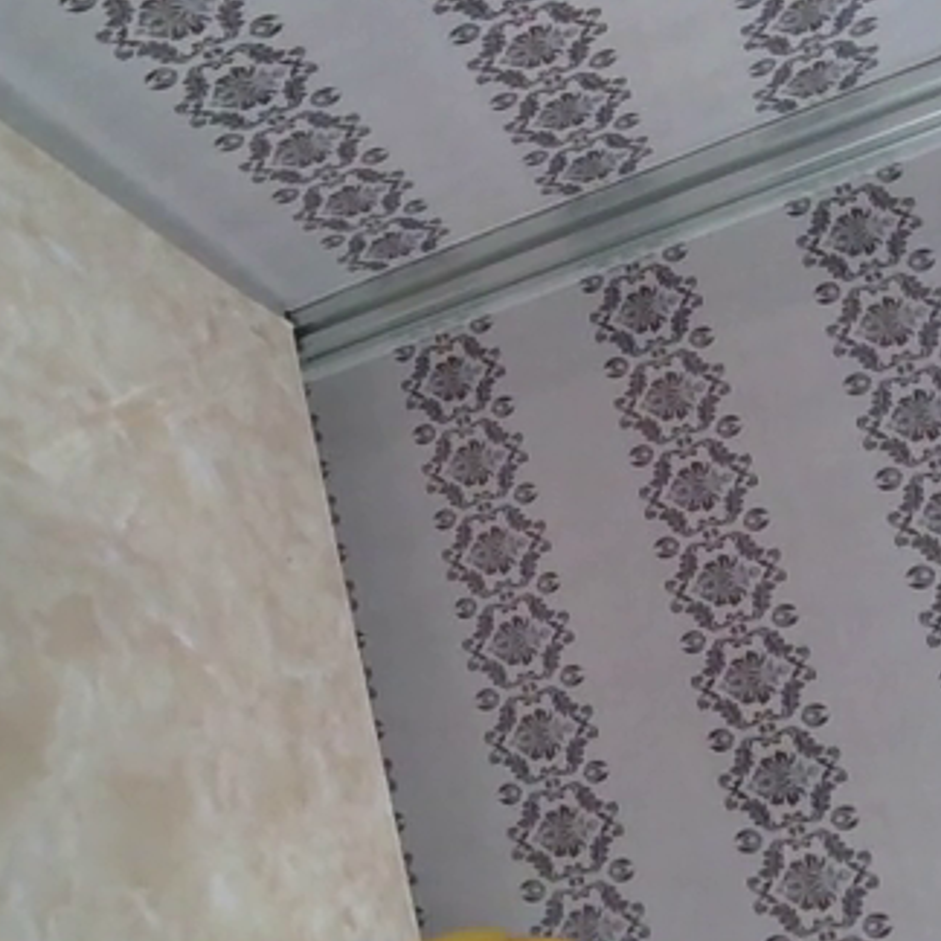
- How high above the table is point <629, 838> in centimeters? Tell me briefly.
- Point <629, 838> is 10.9 cm above the table.
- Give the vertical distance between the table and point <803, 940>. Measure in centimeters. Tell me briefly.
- Measured up from the table, point <803, 940> is at 19.1 cm.
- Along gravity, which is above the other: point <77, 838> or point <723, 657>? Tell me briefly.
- Of point <77, 838> and point <723, 657>, point <723, 657> is higher.
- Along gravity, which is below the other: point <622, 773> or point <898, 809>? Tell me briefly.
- The one that's lower is point <622, 773>.
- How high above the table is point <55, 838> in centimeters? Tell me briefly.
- Point <55, 838> is 0.0 cm above the table.
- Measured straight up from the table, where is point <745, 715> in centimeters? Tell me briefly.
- Measured up from the table, point <745, 715> is at 19.4 cm.
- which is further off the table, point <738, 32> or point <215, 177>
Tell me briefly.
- The one that's higher is point <738, 32>.
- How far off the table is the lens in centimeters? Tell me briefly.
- The lens's height over the table is 25.6 cm.
